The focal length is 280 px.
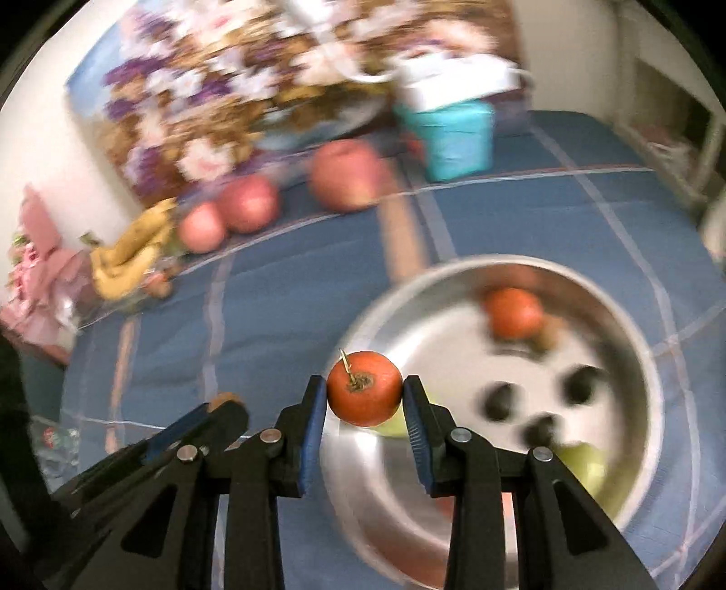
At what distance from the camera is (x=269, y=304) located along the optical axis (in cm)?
25.3

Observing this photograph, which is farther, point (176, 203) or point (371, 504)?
point (176, 203)

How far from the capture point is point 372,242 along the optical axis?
0.813 ft

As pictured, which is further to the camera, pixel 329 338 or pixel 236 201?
pixel 236 201

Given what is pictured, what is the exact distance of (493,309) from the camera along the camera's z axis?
17.4cm

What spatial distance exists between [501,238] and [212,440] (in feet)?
0.814

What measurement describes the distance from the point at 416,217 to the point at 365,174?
0.064 meters

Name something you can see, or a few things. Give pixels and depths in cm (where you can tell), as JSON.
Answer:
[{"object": "orange tangerine", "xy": [365, 386], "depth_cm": 11.5}, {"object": "floral fabric", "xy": [218, 90]}]

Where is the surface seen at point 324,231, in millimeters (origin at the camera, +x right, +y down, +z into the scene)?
(-39, -83, 277)

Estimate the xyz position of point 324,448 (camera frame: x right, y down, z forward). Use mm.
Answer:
(-23, 84, 156)

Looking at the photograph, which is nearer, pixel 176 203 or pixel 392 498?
pixel 392 498

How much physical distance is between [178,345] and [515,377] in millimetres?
340

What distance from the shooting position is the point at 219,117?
0.247 m

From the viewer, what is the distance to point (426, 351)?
19.6 centimetres

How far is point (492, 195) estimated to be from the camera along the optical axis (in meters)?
0.239

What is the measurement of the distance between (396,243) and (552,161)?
0.234m

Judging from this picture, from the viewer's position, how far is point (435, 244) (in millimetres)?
225

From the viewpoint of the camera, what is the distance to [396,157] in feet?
1.027
